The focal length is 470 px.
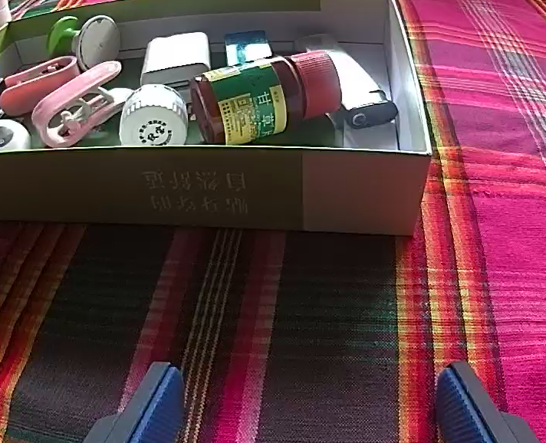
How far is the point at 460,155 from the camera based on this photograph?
0.599 feet

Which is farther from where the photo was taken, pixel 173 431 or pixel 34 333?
pixel 34 333

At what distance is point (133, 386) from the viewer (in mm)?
123

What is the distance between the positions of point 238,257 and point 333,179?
4.1 cm

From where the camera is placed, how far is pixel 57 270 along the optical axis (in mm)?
155

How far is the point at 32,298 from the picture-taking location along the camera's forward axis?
0.481ft

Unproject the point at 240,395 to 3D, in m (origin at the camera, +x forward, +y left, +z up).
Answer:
(0.120, 0.009, -0.046)

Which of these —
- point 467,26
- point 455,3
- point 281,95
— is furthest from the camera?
point 455,3

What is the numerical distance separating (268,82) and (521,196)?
107 mm

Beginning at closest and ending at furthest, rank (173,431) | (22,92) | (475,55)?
(173,431), (22,92), (475,55)

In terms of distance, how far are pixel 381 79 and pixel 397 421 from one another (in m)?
0.167

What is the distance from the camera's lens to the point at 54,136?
194 mm

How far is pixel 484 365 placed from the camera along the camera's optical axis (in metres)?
0.119

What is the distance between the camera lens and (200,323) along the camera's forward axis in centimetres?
13.7

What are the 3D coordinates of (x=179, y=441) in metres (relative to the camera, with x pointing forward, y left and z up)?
(0.112, 0.025, -0.056)

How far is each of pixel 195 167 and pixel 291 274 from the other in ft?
0.146

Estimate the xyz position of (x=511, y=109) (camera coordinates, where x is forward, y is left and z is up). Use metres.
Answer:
(0.207, -0.116, 0.057)

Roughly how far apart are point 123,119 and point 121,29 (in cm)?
11.6

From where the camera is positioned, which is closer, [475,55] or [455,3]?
[475,55]

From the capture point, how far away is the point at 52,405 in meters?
0.119

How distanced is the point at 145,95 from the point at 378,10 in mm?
138

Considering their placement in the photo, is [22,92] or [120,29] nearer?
[22,92]

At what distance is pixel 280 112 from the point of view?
0.176 m
